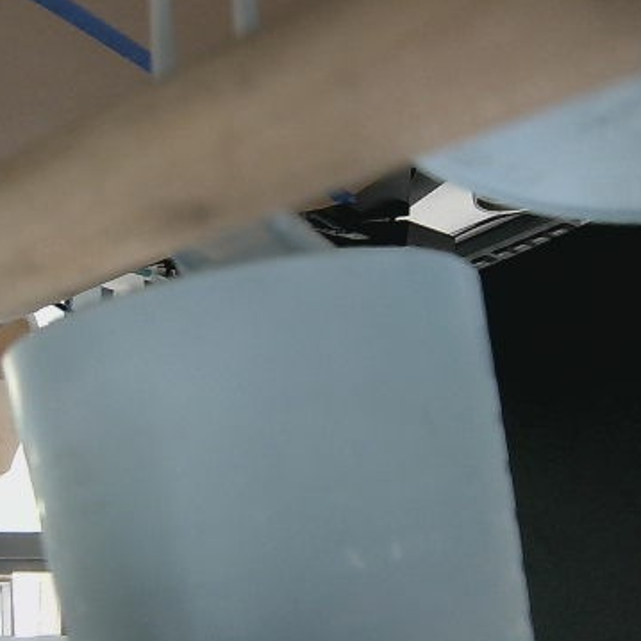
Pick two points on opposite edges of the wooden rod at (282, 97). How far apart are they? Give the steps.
Actual size ≈ 1.2 cm
Opposite edges: (258, 35), (320, 192)
Size in the image = sqrt((320 - 258)^2 + (192 - 35)^2) = 169 px
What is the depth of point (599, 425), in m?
0.40
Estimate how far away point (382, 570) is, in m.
0.10
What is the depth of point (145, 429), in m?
0.10
